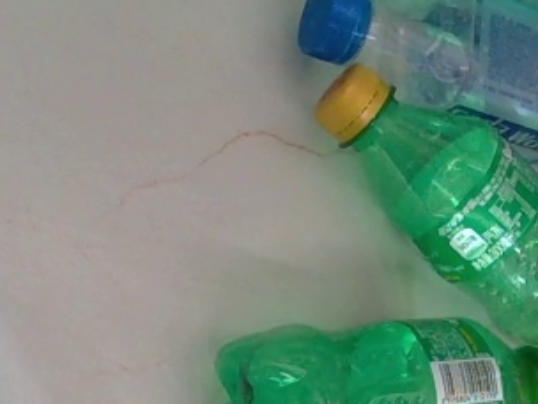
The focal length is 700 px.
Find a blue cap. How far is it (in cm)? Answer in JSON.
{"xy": [338, 7], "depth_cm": 27.5}
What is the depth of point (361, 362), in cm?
25.6
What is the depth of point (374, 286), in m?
0.318
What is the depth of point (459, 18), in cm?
29.1
